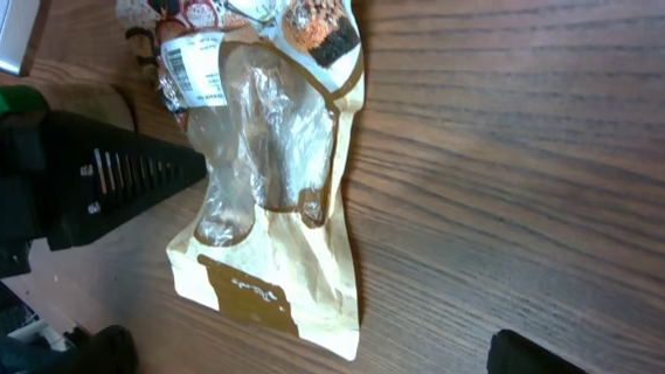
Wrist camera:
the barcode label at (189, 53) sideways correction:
left by 2.9 in
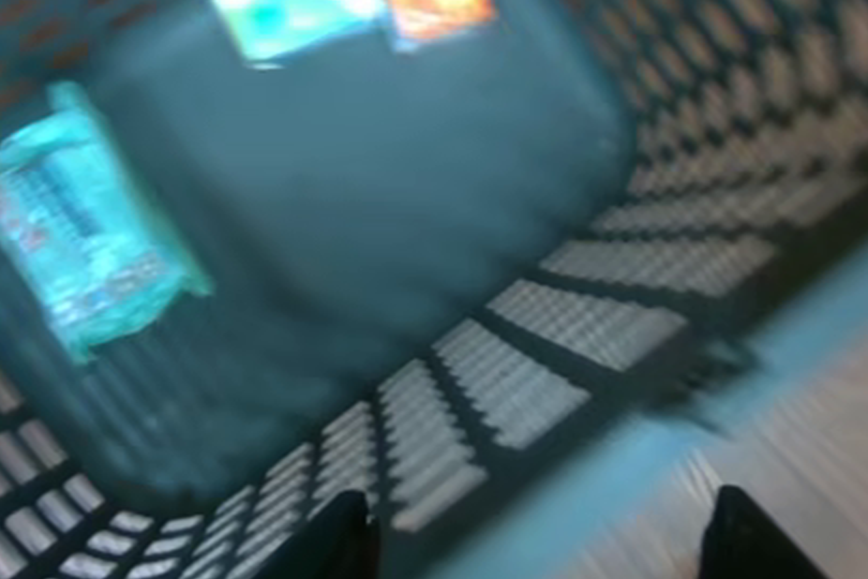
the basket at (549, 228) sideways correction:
right by 1.1 in
